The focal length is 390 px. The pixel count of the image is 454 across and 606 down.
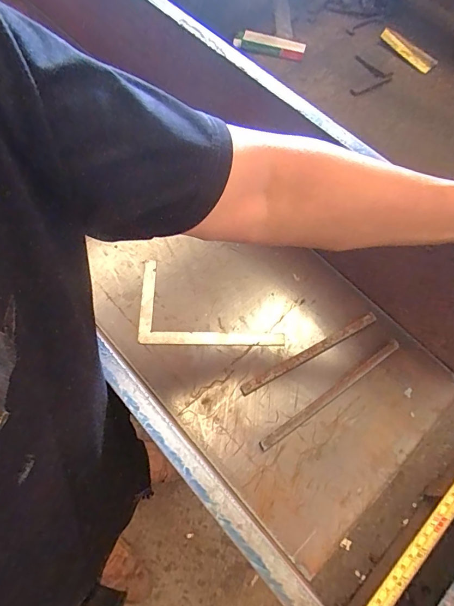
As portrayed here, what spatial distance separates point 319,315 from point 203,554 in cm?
97.2

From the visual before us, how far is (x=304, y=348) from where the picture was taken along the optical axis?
61.1 centimetres

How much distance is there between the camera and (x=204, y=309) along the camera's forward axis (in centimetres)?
63.7

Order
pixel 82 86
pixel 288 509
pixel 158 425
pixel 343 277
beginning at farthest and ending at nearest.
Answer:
pixel 343 277 > pixel 288 509 > pixel 158 425 > pixel 82 86

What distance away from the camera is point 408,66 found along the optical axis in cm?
205.2

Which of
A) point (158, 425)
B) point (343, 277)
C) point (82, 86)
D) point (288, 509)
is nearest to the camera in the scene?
point (82, 86)

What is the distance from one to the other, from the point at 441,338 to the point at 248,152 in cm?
44.0

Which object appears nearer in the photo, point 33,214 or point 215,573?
point 33,214

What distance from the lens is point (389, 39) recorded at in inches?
79.92

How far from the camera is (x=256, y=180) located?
0.313 meters

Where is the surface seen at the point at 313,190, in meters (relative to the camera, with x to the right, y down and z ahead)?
(0.071, -0.092, 0.318)

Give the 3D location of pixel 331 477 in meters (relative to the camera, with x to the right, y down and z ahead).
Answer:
(0.143, 0.239, 0.546)

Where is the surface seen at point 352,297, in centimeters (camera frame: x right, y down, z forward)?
(20.7, -1.0, 64.6)

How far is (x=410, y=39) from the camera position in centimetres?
209.6

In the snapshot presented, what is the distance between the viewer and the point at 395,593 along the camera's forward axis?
11.56 inches

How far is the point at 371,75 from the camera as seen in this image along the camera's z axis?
6.777ft

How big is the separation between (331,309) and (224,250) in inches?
8.20

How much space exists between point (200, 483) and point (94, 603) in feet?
0.804

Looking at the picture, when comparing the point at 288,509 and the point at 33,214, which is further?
the point at 288,509

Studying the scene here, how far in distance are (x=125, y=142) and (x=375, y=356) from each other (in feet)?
1.627

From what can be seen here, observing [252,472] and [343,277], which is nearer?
[252,472]

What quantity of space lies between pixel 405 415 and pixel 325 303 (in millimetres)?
204

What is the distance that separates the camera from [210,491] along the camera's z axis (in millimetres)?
330
